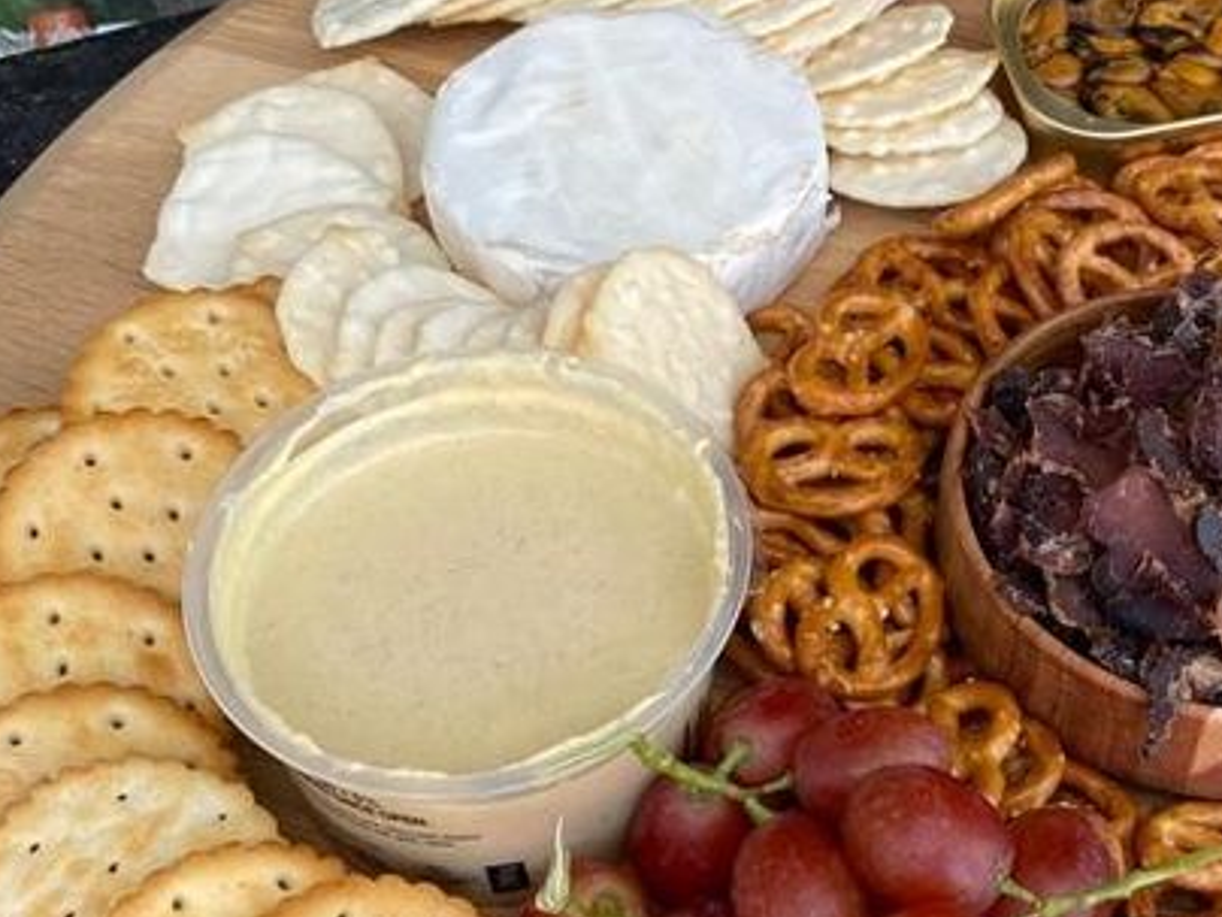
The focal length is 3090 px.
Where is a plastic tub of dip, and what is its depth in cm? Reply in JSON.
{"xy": [470, 603], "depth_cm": 52.5}
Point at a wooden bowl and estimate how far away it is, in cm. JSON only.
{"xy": [1196, 727], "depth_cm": 51.4}
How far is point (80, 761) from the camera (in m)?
0.512
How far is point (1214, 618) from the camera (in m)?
0.517
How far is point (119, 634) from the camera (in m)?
0.528
